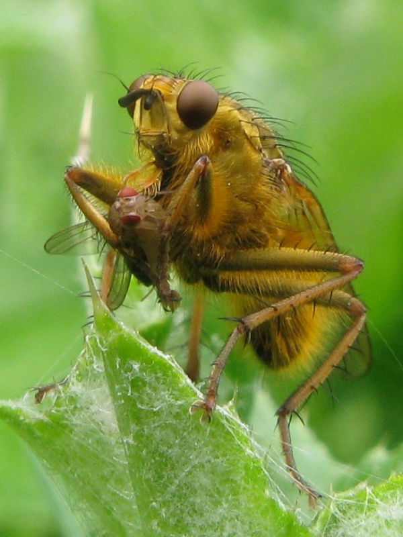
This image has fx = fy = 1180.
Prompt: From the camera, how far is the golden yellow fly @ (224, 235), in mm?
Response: That's 34 mm.

